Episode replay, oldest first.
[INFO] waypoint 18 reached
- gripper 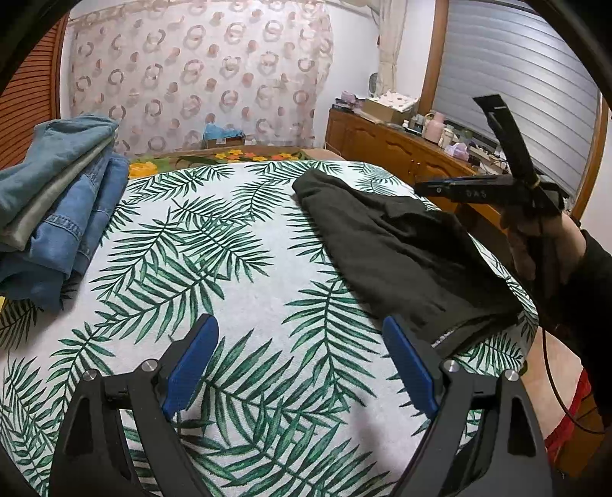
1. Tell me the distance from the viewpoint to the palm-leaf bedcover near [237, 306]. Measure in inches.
6.4 inches.
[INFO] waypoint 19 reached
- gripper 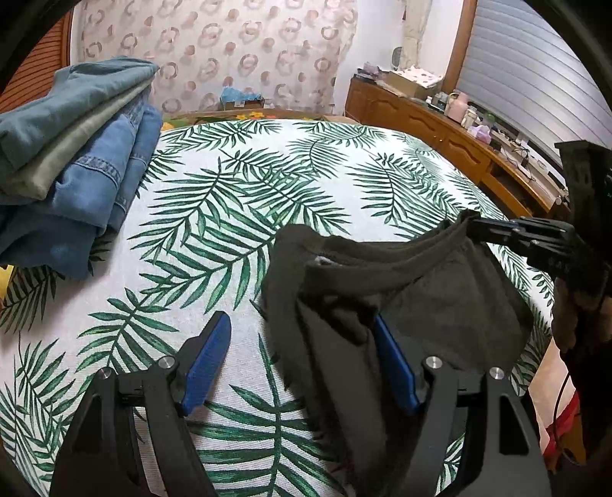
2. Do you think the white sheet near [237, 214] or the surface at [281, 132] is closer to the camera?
The white sheet near [237, 214].
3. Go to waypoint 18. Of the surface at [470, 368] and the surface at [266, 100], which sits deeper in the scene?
The surface at [266, 100].
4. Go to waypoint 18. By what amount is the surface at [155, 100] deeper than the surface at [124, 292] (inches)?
42.2 inches.
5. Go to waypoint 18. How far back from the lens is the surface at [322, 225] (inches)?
9.2 inches.
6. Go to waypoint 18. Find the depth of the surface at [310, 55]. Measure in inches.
55.4 inches.
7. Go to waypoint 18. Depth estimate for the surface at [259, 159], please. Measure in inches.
43.3 inches.
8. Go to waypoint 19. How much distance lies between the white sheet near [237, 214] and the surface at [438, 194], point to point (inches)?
9.7 inches.
